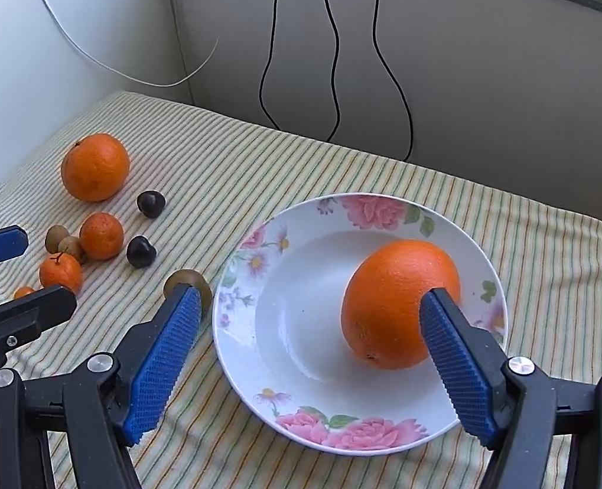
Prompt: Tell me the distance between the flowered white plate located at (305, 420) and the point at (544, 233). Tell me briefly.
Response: About 24.1 centimeters apart.

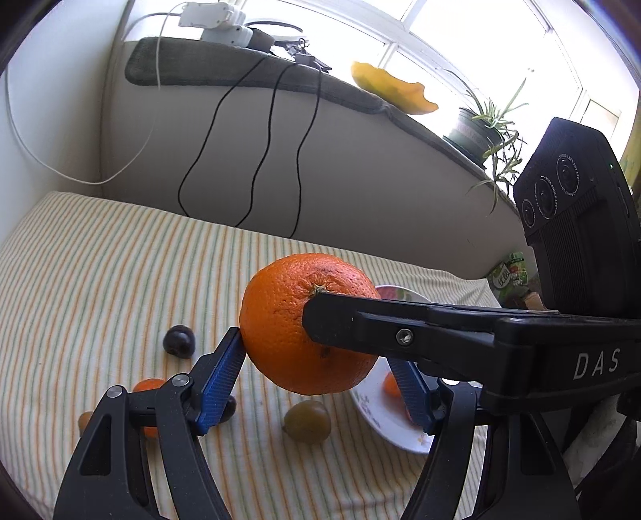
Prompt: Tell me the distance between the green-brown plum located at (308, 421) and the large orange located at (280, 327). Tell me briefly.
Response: About 8.7 centimeters apart.

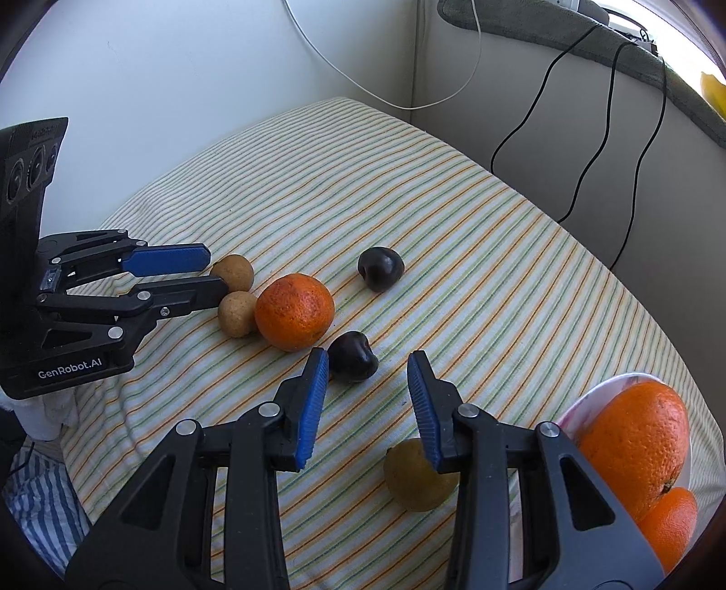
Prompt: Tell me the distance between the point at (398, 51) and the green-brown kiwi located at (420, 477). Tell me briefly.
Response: About 48.4 centimeters apart.

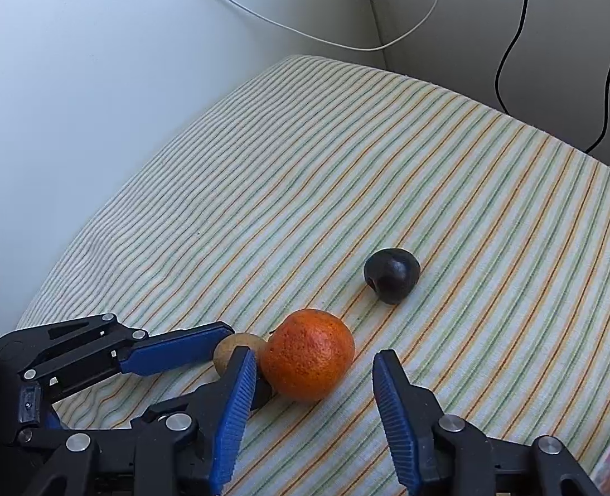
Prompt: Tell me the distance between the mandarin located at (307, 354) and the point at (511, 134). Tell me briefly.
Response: About 17.8 centimeters apart.

